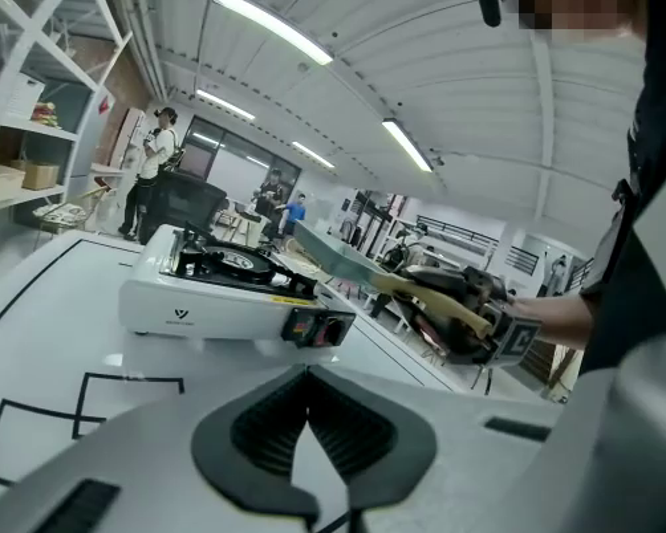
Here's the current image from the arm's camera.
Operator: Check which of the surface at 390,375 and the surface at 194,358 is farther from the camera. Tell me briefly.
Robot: the surface at 390,375
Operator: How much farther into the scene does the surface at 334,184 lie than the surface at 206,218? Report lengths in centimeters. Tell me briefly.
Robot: Estimated 435 centimetres.
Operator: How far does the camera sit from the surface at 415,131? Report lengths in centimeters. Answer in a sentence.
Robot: Its depth is about 265 centimetres.
